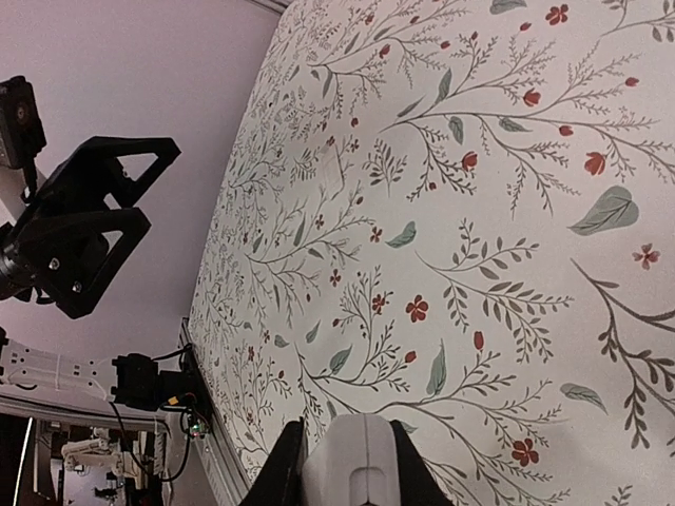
Question: Estimate depth: the spot at [93, 375].
[A] 20.9 cm [B] 43.9 cm [C] 9.9 cm
Answer: [B] 43.9 cm

Question: Can you tell how far the spot at [60, 313] is from the camera?
[A] 60.0 cm [B] 37.4 cm
Answer: [A] 60.0 cm

Question: Which is the closer of the two, the spot at [264, 362] or the spot at [581, 312]?
[A] the spot at [581, 312] [B] the spot at [264, 362]
Answer: [A] the spot at [581, 312]

Question: Depth reading at the spot at [60, 122]?
[A] 51.8 cm [B] 32.1 cm [C] 19.8 cm [D] 83.8 cm
Answer: [A] 51.8 cm

Question: dist the spot at [581, 312] to the spot at [403, 265]?
[A] 11.9 cm [B] 7.9 cm
Answer: [A] 11.9 cm

Question: Along the viewing direction, how far away is the spot at [244, 292]?
[A] 24.6 cm [B] 13.4 cm [C] 45.2 cm [D] 7.3 cm
Answer: [C] 45.2 cm

